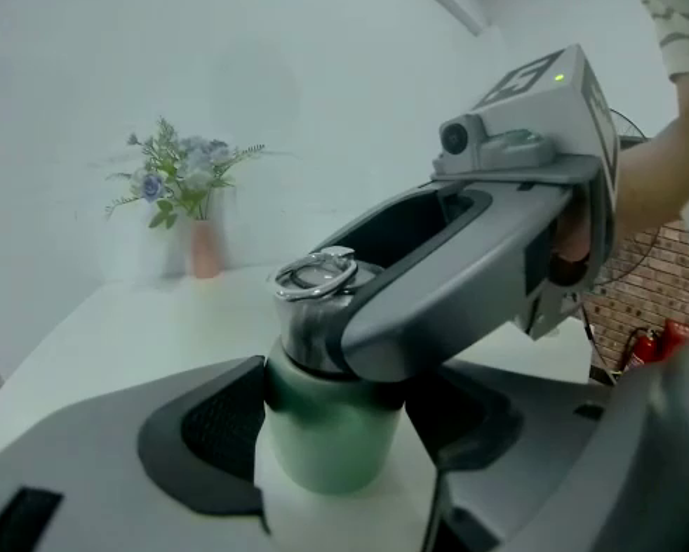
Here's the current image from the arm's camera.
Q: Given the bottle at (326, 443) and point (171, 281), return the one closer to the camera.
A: the bottle at (326, 443)
